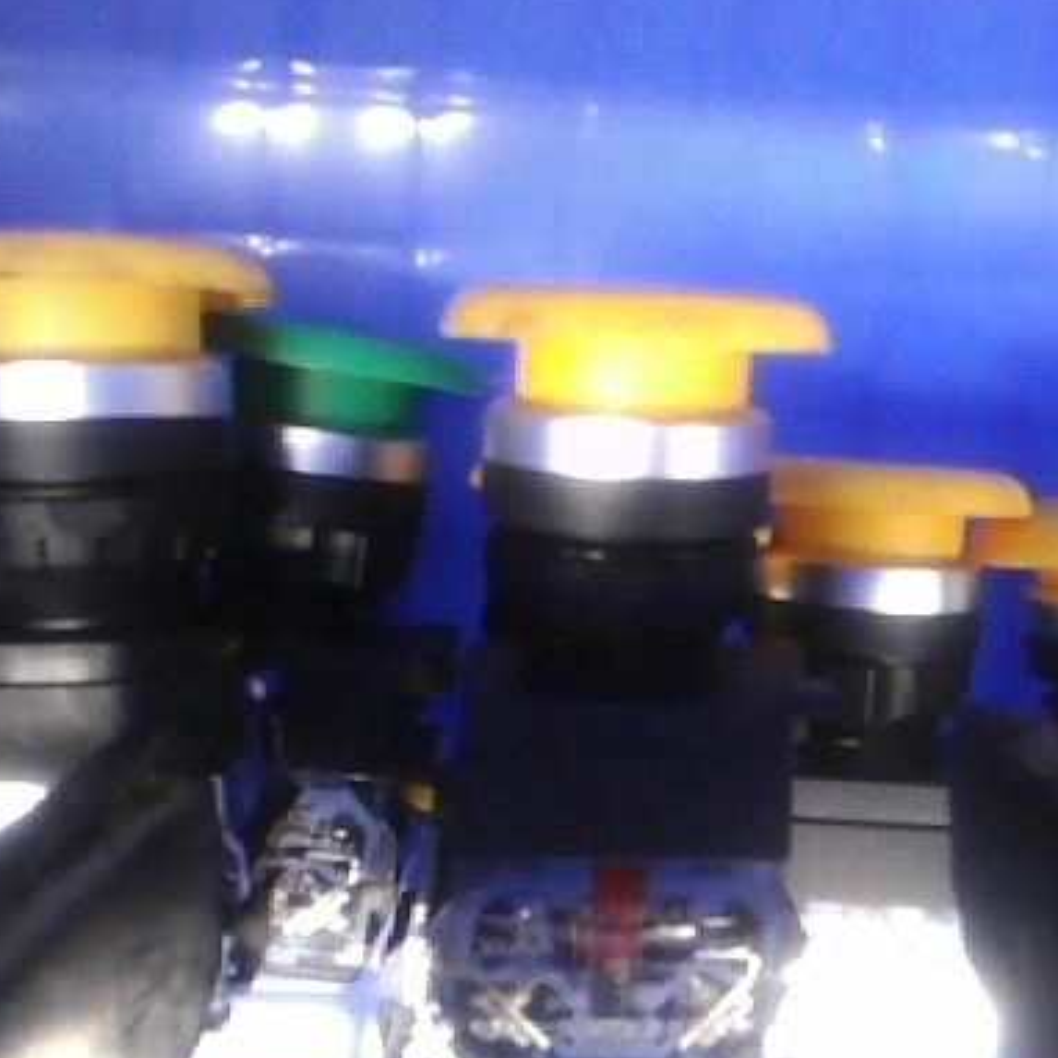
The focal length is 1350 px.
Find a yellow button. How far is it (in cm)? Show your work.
Position in the image: (605, 350)
Edge pixels: (633, 413), (636, 289)
Span in pixels = sqrt((636 - 633)^2 + (413 - 289)^2) = 124 px
Actual span: about 1.2 cm
Distance = focal length * actual span / span in pixels = 1350 * 1.2 / 124 = 13.1 cm
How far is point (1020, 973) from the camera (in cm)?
10.2
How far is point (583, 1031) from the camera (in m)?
0.137
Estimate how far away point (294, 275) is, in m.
0.195
